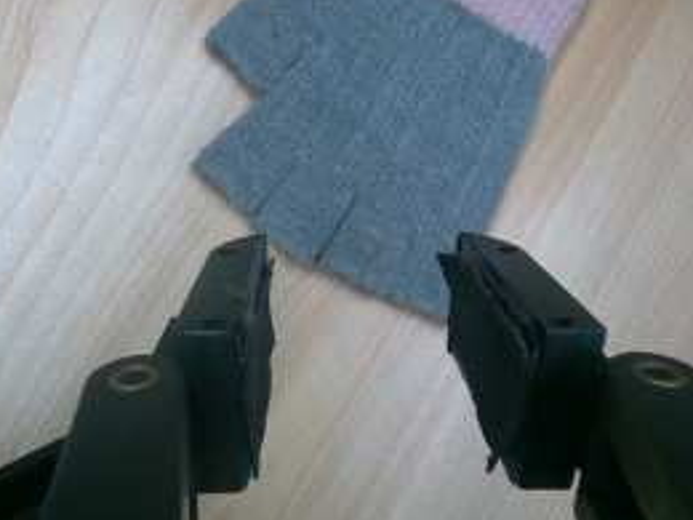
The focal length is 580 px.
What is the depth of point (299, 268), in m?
0.183
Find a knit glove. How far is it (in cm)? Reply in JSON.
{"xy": [395, 60], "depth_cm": 18.6}
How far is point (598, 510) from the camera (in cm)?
7.4
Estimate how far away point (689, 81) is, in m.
0.214
